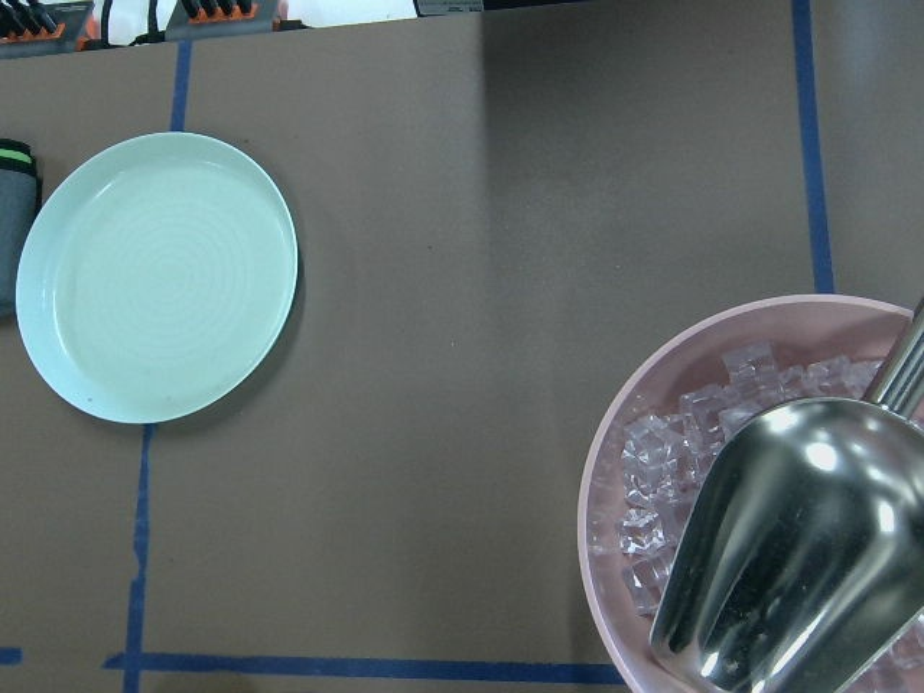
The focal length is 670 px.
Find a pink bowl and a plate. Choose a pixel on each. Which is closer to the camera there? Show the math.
Pink bowl: pixel (810, 328), depth ≈ 30.9 cm
Plate: pixel (159, 266), depth ≈ 43.3 cm
Comparison: 30.9 < 43.3
Answer: pink bowl
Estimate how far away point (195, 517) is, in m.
0.401
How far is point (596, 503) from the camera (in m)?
0.303
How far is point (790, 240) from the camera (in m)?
0.383
